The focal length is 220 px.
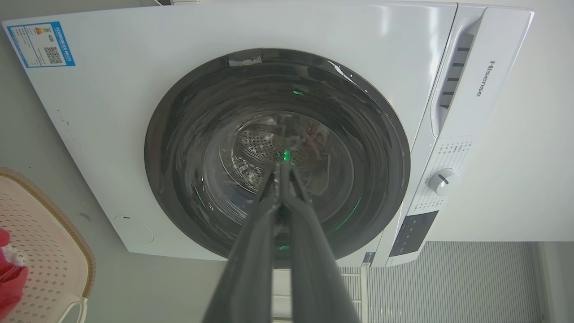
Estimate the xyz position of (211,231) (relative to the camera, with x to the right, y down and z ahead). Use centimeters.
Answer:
(-17.5, 18.3, 51.7)

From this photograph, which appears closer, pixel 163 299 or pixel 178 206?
pixel 178 206

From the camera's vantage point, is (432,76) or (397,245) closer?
(432,76)

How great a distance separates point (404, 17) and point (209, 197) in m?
0.494

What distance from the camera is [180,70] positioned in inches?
14.94

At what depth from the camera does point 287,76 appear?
347mm

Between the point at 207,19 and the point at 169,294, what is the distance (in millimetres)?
1066

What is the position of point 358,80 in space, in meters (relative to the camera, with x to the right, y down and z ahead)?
(0.113, -0.114, 0.349)

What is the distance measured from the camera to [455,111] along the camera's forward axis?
390 mm

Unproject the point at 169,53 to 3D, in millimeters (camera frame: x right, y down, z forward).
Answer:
(-197, -168, 369)

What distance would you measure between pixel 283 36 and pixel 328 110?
0.449 feet

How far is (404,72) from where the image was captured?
35.7 cm

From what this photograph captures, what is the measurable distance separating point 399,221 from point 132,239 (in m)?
0.732

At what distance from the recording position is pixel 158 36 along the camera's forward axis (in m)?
0.359

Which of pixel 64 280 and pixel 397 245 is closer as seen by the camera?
pixel 64 280

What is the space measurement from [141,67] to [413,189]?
1.940 feet

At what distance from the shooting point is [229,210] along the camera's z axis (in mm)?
533

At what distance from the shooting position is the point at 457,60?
351 mm

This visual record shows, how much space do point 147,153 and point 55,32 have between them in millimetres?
267

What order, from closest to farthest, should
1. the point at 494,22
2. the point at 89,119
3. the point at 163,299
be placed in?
the point at 494,22 → the point at 89,119 → the point at 163,299

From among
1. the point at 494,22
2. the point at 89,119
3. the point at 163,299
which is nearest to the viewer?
the point at 494,22

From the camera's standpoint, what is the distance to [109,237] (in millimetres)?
635

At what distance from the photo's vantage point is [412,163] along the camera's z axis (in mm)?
444
